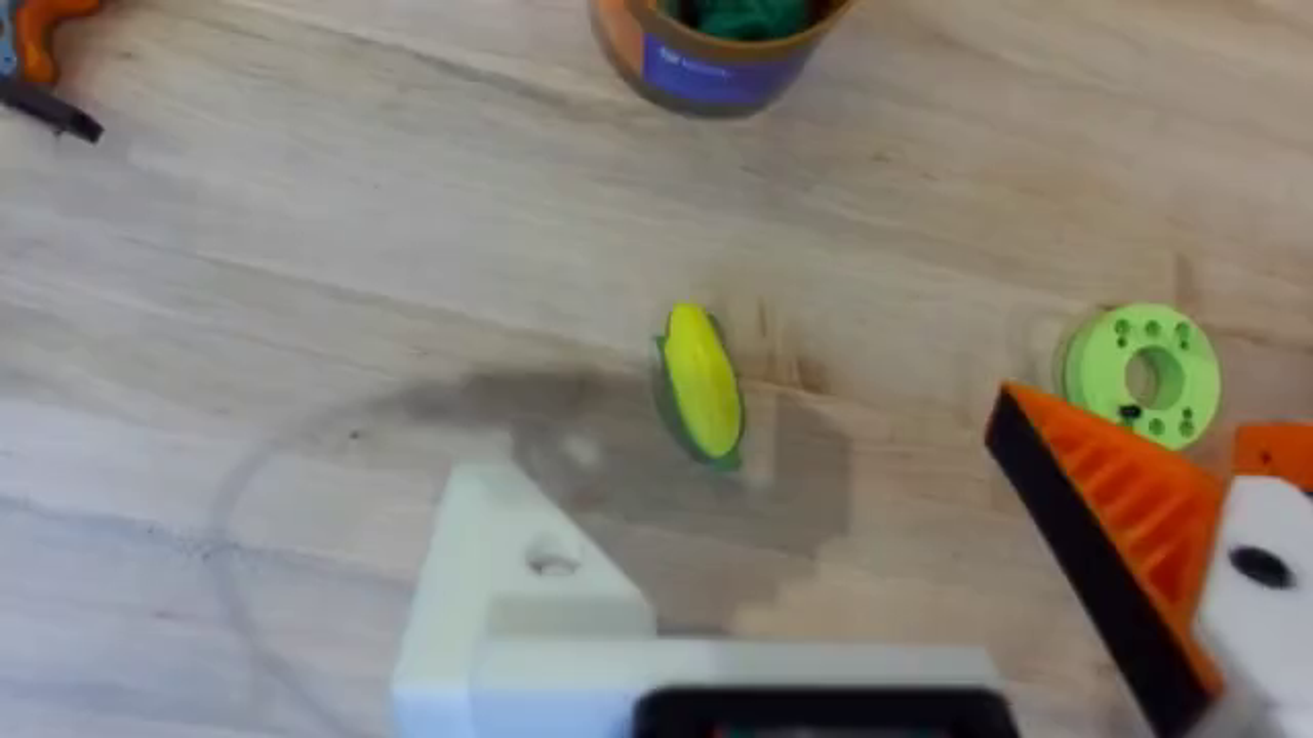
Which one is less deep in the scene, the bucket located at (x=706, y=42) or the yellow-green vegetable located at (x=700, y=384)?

The closer one is the bucket.

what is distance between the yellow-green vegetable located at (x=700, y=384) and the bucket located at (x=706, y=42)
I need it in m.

Approximately 0.164 metres.

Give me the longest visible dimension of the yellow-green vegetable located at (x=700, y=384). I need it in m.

My estimate is 0.091 metres.

